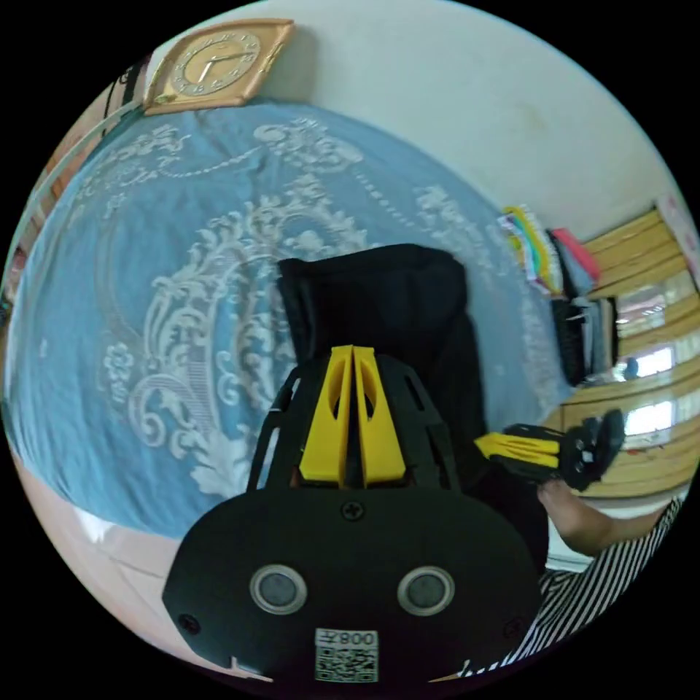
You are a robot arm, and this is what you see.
Question: For this image, determine the depth of the spot at (245, 242).
Answer: Approximately 189 mm

Question: camera distance: the spot at (484, 195) less than the spot at (224, 354)? True or false?
Answer: False

Question: Is the spot at (480, 315) less than 200 mm from the camera? True or false?
Answer: False

Question: How far do you reckon the spot at (245, 242) is from the spot at (459, 378)?
Answer: Approximately 327 mm

